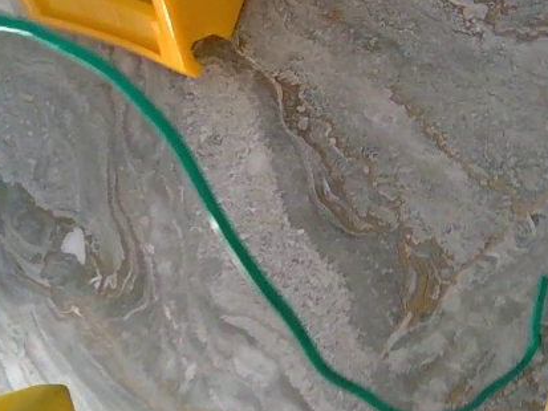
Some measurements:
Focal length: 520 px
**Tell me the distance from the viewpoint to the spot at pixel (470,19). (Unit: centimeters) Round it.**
20 centimeters

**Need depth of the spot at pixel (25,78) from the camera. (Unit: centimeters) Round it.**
34 centimeters

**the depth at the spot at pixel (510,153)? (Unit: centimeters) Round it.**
19 centimeters

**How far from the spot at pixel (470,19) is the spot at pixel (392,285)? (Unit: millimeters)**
110 millimeters

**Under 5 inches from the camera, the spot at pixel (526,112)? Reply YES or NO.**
NO

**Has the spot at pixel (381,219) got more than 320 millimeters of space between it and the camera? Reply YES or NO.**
NO

